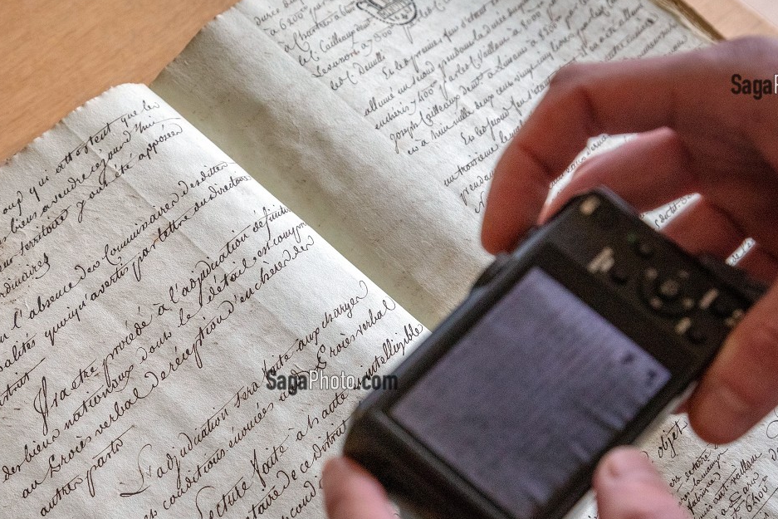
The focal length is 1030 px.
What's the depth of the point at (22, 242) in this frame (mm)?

334 mm, roughly.

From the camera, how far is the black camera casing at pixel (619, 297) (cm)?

Approximately 25.7 cm.

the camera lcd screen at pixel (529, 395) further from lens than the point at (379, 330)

no

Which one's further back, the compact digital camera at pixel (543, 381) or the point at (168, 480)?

The point at (168, 480), by depth.

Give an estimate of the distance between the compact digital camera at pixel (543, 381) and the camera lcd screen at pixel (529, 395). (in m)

About 0.005 m apart.

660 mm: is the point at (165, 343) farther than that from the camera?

no

